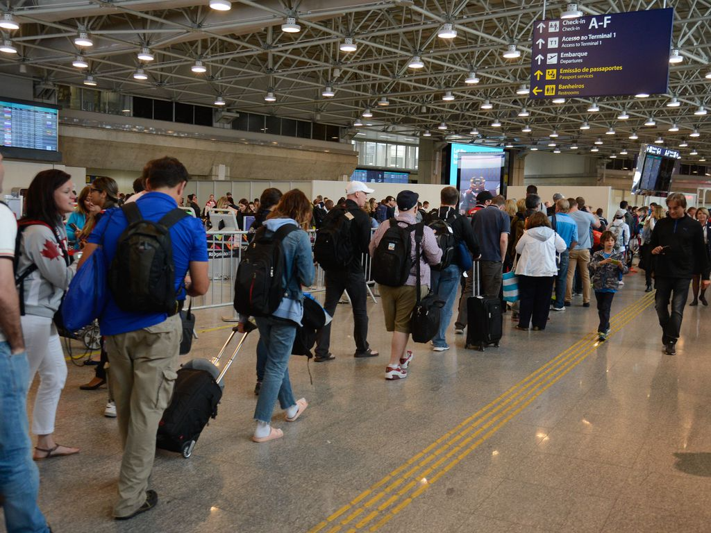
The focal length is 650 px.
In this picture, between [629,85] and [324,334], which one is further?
[629,85]

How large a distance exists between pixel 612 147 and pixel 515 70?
902 inches

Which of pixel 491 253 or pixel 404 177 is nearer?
pixel 491 253

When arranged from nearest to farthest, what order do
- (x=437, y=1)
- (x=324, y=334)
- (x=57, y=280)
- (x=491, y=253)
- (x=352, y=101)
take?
(x=57, y=280), (x=324, y=334), (x=491, y=253), (x=437, y=1), (x=352, y=101)

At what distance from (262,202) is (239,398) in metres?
1.70

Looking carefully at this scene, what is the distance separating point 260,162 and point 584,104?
14.9 metres

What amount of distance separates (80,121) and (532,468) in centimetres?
2388

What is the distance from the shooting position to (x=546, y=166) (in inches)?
2052

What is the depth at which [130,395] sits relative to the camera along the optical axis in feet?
11.2

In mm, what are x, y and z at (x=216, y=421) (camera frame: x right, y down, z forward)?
(-1054, 1181, 4934)

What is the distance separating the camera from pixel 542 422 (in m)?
5.12

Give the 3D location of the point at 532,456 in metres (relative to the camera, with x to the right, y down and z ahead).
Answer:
(1.20, 1.29, 4.40)

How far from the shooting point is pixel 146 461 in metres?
3.36

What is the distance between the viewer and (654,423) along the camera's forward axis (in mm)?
5180

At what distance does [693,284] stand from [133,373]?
11046mm

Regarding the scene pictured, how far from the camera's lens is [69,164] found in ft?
81.9

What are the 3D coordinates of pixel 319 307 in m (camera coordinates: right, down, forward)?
(-0.27, 0.30, 4.86)

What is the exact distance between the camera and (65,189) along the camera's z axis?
3693 mm

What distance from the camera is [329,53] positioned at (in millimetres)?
21969

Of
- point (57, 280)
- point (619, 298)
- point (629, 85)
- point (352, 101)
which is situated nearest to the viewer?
point (57, 280)

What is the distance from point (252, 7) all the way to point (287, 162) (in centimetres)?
1669

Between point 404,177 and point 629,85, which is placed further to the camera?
point 404,177

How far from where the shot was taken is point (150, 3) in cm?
1338
